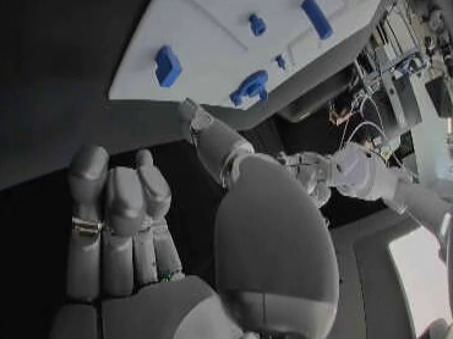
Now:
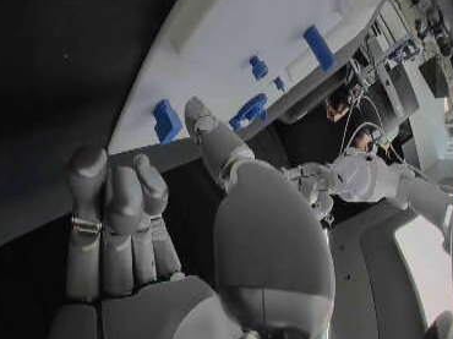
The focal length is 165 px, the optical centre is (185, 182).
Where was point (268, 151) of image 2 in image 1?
[269, 143]
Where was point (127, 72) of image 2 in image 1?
[134, 10]
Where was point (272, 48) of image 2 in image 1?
[271, 12]
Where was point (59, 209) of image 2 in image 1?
[52, 164]
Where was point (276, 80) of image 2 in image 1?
[277, 57]
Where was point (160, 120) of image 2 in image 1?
[162, 64]
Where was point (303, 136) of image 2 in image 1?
[303, 136]
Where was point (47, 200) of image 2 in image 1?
[43, 146]
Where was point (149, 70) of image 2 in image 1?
[154, 9]
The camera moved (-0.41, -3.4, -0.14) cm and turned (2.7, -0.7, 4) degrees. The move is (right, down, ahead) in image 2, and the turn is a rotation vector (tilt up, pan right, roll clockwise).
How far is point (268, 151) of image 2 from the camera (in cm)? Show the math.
In image 1: (269, 143)
Lens distortion: too large to triangulate
Estimated depth: about 211.1 cm
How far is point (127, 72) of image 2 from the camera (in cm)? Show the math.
In image 1: (134, 10)
Lens distortion: too large to triangulate
Estimated depth: about 9.9 cm
